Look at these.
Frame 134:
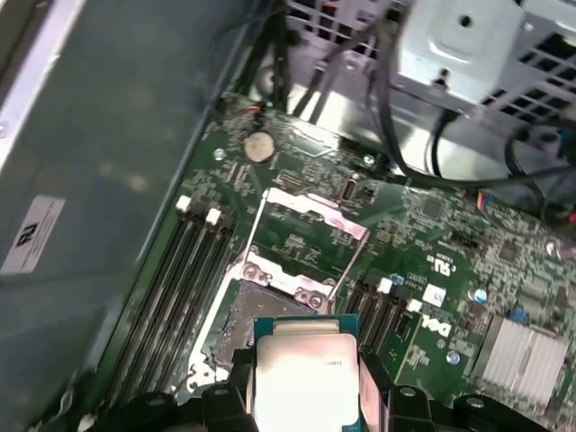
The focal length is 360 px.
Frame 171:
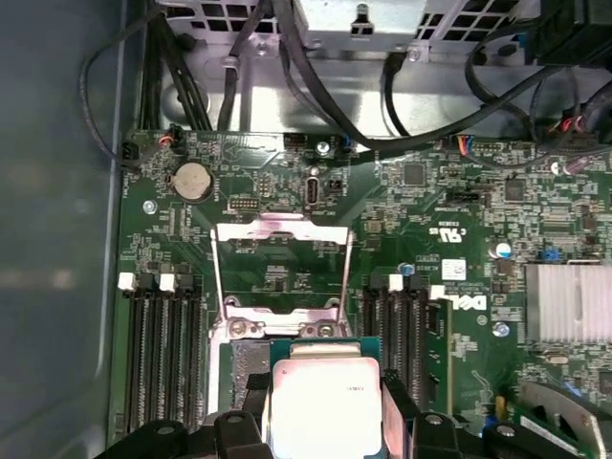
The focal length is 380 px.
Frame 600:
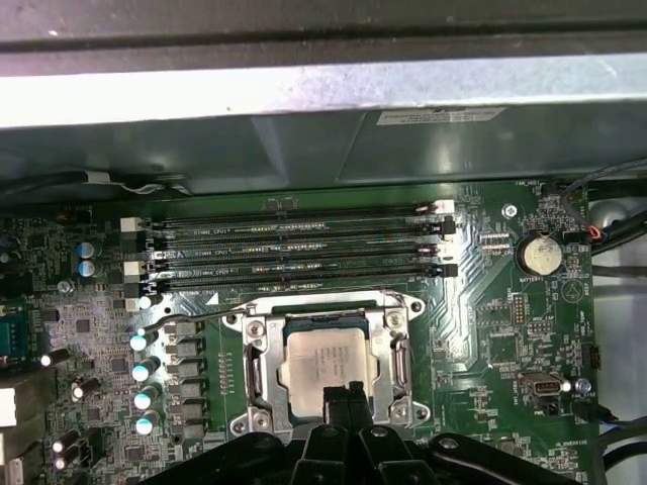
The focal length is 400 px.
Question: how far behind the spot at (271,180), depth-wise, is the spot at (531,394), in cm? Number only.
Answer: 3

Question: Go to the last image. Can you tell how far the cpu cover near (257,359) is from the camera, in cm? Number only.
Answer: 20

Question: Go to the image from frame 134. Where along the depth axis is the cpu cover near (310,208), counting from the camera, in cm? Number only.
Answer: 24

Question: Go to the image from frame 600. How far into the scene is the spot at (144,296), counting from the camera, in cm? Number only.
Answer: 19

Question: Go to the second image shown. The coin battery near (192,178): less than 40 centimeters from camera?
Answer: yep

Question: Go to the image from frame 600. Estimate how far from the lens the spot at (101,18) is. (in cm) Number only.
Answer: 5

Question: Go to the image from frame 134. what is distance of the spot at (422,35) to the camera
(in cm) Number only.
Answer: 16

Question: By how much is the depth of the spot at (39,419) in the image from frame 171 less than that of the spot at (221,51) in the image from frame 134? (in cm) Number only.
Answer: 7

